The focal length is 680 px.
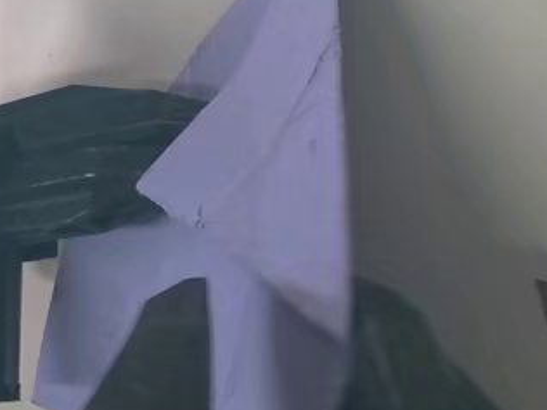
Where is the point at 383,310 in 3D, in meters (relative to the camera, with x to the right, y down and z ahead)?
(0.013, 0.012, 0.080)

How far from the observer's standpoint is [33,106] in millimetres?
171

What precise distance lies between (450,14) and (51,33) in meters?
0.154

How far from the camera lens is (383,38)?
0.118 m

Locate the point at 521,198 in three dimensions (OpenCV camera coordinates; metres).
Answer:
(0.035, -0.001, 0.100)

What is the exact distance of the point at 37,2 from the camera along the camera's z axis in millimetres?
229

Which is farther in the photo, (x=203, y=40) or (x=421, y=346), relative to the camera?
(x=203, y=40)

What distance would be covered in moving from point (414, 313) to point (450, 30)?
0.051m

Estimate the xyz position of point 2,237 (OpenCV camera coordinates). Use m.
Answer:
(-0.072, 0.009, 0.173)

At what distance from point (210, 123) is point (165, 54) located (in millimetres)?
42

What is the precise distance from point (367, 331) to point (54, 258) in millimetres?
160

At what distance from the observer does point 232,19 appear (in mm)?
150

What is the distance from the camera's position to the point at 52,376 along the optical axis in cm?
20.6

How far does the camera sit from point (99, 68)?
198mm

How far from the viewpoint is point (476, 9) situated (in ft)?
0.351

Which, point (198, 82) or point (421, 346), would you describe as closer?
point (421, 346)

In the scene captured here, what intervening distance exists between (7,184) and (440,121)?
0.113 m

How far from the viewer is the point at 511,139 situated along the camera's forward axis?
10.1 cm

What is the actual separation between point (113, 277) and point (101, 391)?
11.2cm

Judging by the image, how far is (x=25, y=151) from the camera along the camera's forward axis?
0.170 m
